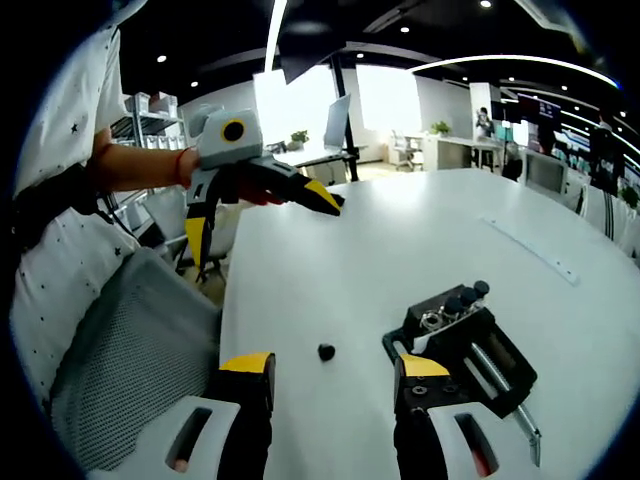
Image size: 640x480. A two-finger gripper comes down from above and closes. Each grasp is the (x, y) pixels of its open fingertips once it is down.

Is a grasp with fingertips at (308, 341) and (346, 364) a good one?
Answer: Yes

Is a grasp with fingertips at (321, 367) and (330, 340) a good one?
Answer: Yes

